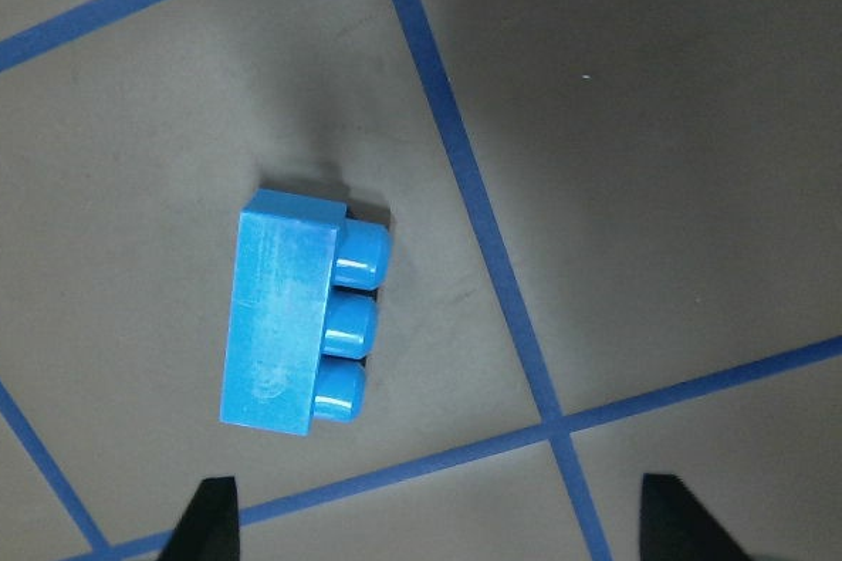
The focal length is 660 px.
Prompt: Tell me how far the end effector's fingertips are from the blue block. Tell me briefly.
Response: The blue block is located 8.7cm from the end effector's fingertips.

